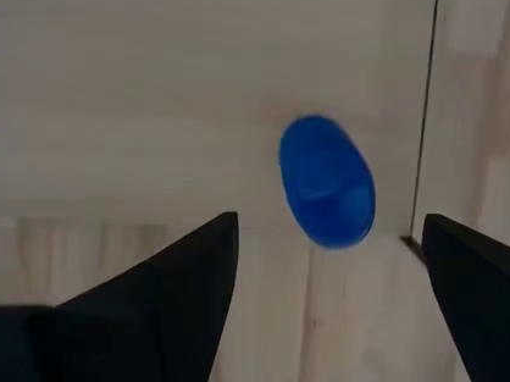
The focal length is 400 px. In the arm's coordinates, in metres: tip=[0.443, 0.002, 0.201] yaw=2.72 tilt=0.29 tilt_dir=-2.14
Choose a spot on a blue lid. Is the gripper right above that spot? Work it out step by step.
Blue lid: at (327, 181)
Where the gripper would land: (319, 199)
Error right in the image ~ 0.003 m
Error up in the image ~ 0.008 m
Image right, in the arm's axes = (cos(yaw), sin(yaw)) = (cos(2.72), sin(2.72)) = (-0.912, 0.409)
Image up, in the arm's axes = (-sin(yaw), cos(yaw)) = (-0.409, -0.912)
Move = error right * image right + error up * image up = 0.003 * (-0.912, 0.409) + 0.008 * (-0.409, -0.912) = (-0.006, -0.006) m
Target = tip + move = (0.443, 0.002) + (-0.006, -0.006) = (0.437, -0.004) m
Length of the move = sqrt((-0.006)**2 + (-0.006)**2) = 0.008 m
Lined up (within 0.02 m)? 0.008 < 0.02, so yes
